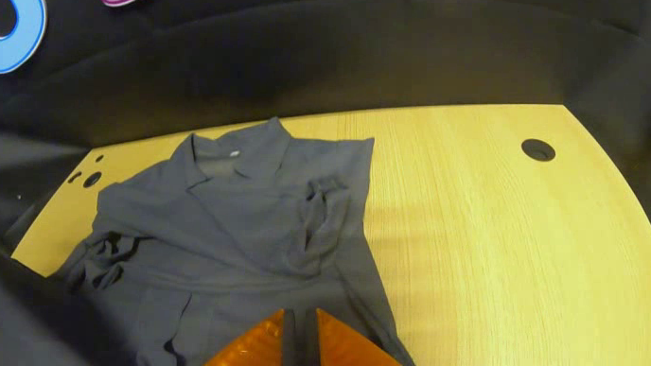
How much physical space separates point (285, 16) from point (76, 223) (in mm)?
546

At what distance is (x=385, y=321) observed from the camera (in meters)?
0.239

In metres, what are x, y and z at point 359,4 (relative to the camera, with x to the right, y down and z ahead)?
(0.048, -0.249, 0.314)

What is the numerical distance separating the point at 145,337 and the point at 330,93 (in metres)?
0.464

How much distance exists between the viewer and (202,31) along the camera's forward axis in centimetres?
34.5

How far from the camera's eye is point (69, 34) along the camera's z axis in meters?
0.295

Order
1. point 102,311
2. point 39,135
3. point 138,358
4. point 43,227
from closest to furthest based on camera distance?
1. point 138,358
2. point 102,311
3. point 43,227
4. point 39,135

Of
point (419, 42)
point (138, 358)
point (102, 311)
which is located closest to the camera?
point (138, 358)

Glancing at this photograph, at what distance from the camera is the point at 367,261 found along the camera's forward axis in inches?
11.46

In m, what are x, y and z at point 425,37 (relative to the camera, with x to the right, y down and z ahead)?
(0.140, -0.222, 0.354)

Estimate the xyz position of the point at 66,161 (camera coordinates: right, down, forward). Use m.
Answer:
(-0.753, -0.075, 0.652)

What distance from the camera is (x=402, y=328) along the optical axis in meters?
0.241

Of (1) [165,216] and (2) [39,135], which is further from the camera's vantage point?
(2) [39,135]

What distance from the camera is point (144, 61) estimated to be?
0.382 meters

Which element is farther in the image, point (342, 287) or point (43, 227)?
point (43, 227)

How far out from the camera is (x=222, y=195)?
408 mm

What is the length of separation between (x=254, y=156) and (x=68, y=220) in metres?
0.421

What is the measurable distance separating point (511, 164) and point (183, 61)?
0.506m

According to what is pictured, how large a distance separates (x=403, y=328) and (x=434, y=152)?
27.6cm

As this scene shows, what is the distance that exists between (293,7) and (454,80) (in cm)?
26.9

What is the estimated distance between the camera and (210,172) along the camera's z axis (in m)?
0.455

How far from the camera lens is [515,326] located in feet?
0.696

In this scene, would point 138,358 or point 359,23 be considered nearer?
point 138,358
